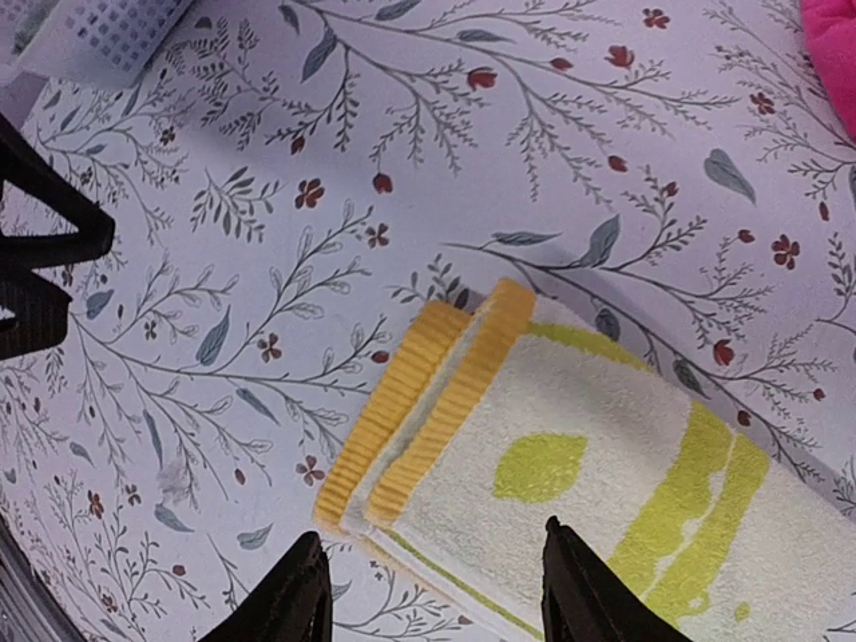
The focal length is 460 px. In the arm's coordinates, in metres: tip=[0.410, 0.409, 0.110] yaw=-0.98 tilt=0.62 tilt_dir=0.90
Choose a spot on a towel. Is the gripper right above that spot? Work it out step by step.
Towel: at (510, 417)
Spot straight below the gripper: (479, 479)
Gap right in the picture ≈ 0.013 m
Gap up in the picture ≈ 0.025 m
Picture right, in the arm's axes = (cos(yaw), sin(yaw)) = (cos(-0.98), sin(-0.98)) = (0.557, -0.830)
Picture up, in the arm's axes = (-sin(yaw), cos(yaw)) = (0.830, 0.557)
Move = gap right * picture right + gap up * picture up = 0.013 * (0.557, -0.830) + 0.025 * (0.830, 0.557) = (0.028, 0.003) m
Goal = tip + move = (0.410, 0.409) + (0.028, 0.003) = (0.438, 0.412) m
Distance to move = sqrt(0.028^2 + 0.003^2) = 0.028 m
Lined up (within 0.02 m)? 0.028 >= 0.02, so no
